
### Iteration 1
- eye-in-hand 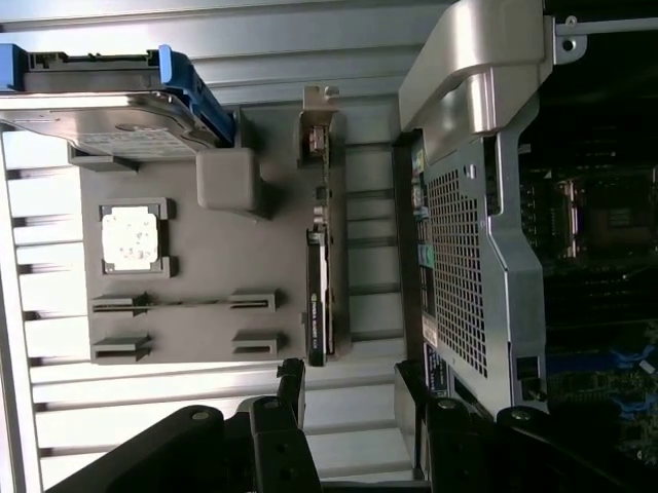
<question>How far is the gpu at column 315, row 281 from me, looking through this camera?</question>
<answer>About 262 mm.</answer>
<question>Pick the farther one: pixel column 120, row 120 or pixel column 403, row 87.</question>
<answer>My answer is pixel column 403, row 87.</answer>
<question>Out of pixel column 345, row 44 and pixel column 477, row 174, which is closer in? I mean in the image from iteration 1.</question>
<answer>Pixel column 477, row 174 is in front.</answer>
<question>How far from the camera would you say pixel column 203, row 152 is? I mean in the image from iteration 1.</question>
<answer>Maybe 195 mm.</answer>

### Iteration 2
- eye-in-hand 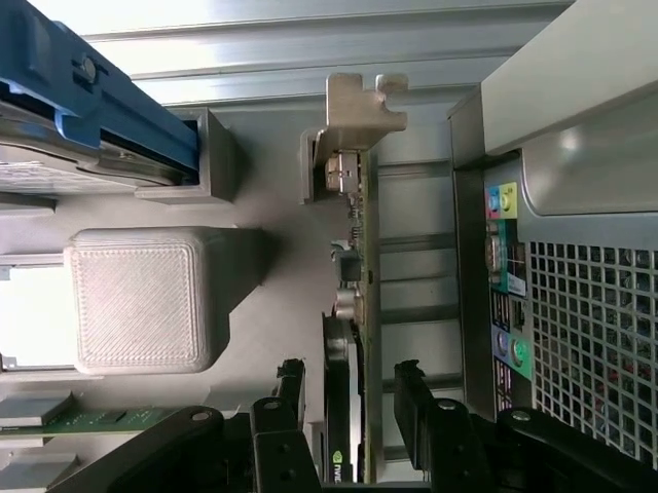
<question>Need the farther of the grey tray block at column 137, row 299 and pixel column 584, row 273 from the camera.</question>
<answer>Pixel column 584, row 273 is further.</answer>
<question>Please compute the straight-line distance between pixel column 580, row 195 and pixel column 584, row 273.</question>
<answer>approx 26 mm</answer>
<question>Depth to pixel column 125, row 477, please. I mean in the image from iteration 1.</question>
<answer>It's roughly 77 mm from the lens.</answer>
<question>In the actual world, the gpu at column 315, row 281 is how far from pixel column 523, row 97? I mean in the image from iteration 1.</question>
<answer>154 mm or so.</answer>
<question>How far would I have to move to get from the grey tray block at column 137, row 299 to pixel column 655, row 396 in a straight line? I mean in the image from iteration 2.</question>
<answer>It comes to 130 mm.</answer>
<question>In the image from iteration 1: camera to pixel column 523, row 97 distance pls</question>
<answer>The camera is 175 mm from pixel column 523, row 97.</answer>
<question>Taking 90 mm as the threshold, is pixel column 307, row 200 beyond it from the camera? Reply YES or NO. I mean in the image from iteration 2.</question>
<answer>YES</answer>
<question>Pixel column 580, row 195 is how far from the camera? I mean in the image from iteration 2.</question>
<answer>Close to 132 mm.</answer>
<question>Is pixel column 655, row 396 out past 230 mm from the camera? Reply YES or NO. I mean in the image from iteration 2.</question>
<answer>NO</answer>
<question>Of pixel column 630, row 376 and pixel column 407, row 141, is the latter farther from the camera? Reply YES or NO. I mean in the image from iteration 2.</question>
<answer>YES</answer>
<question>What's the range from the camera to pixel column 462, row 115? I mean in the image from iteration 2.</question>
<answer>That's 188 mm.</answer>
